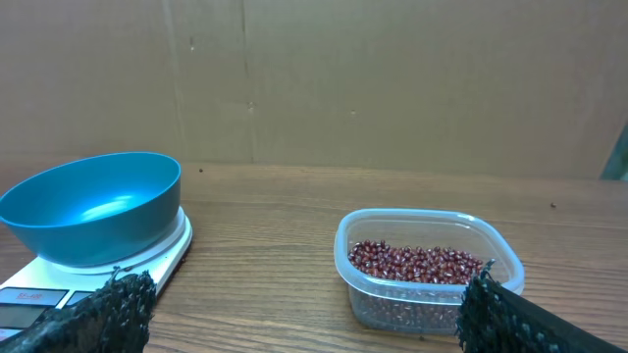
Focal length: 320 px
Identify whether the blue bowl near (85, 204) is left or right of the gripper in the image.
Left.
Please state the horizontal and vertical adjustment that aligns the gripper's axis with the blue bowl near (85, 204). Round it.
28cm left, 12cm down.
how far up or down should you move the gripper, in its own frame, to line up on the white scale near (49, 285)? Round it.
16cm down.
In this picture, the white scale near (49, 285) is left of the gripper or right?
Left.
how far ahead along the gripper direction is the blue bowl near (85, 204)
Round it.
27cm.
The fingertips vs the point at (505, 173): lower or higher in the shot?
Lower.
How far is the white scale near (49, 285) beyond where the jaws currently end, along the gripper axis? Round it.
17cm.
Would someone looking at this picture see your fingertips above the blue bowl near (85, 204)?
No.
